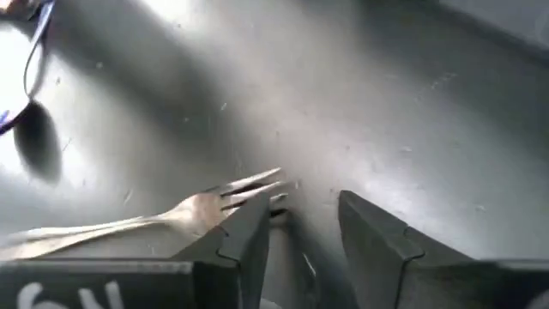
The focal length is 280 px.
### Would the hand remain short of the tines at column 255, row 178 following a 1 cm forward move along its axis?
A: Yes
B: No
A

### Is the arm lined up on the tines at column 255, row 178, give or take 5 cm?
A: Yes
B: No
A

